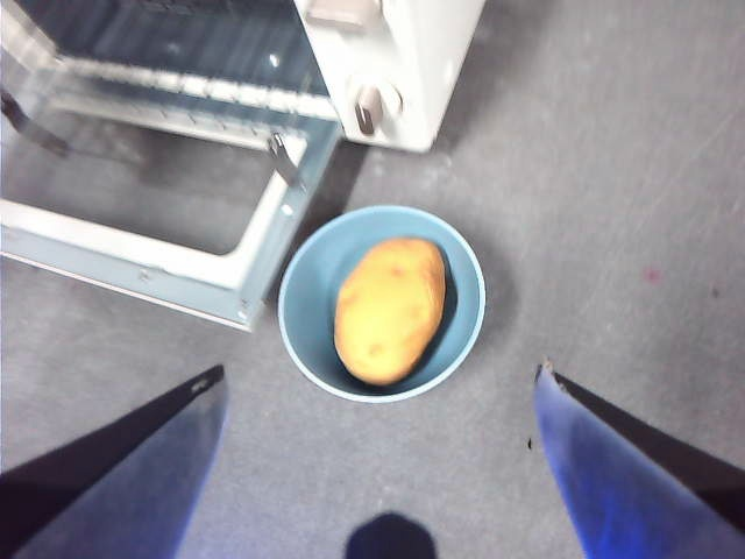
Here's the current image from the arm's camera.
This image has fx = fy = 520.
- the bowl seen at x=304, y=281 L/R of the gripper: left
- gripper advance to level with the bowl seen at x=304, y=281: 19.3 cm
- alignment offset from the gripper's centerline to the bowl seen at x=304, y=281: 4.9 cm to the left, 4.9 cm down
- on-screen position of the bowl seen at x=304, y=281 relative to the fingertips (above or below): above
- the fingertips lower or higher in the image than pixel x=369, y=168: lower
